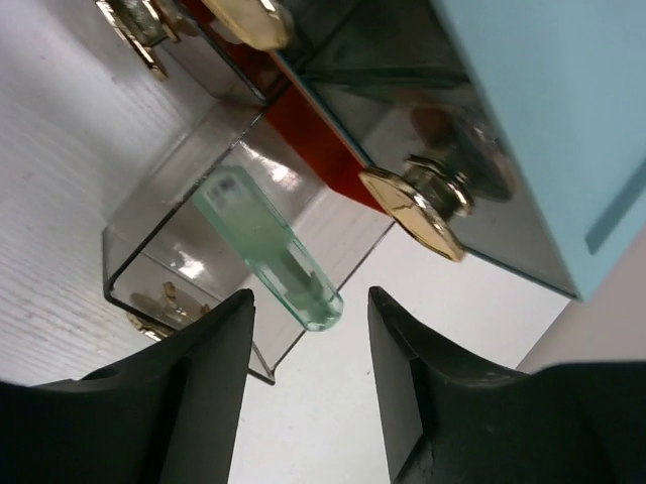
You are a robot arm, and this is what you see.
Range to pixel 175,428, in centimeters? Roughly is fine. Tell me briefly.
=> The distance between the lens and pixel 175,428 is 7 centimeters.
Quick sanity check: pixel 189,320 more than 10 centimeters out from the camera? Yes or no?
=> yes
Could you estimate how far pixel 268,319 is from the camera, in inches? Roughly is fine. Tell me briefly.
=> The z-distance from the camera to pixel 268,319 is 9 inches.
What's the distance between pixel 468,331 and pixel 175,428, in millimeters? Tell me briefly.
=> The distance separating pixel 468,331 and pixel 175,428 is roughly 323 millimeters.
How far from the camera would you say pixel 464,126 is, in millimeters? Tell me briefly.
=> Pixel 464,126 sits 81 millimeters from the camera.
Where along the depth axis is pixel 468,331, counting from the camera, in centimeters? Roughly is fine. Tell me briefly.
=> The range from the camera to pixel 468,331 is 35 centimeters.
